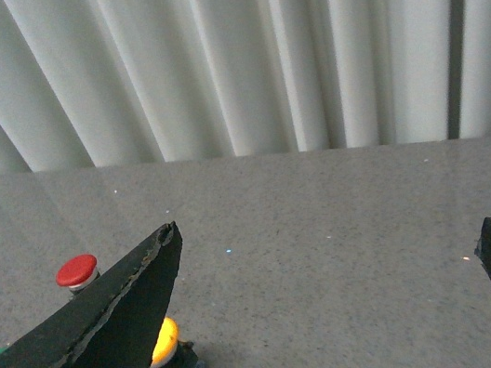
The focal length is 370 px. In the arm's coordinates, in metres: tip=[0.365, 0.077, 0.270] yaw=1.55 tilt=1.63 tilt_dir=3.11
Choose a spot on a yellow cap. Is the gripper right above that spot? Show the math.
Yellow cap: pixel (165, 348)
Where the gripper would land: below the image
Error right in the image ≈ -0.139 m
Error up in the image ≈ 0.101 m
Image right, in the arm's axes = (cos(yaw), sin(yaw)) = (cos(1.55), sin(1.55)) = (0.021, 1.000)
Image up, in the arm's axes = (-sin(yaw), cos(yaw)) = (-1.000, 0.021)
Move = error right × image right + error up × image up = -0.139 × (0.021, 1.000) + 0.101 × (-1.000, 0.021) = (-0.104, -0.137) m
New position = tip + move = (0.365, 0.077) + (-0.104, -0.137) = (0.261, -0.060) m
Length of the move = √((-0.104)² + (-0.137)²) = 0.172 m
Lined up (within 0.02 m)? 0.172 ≥ 0.02, so no
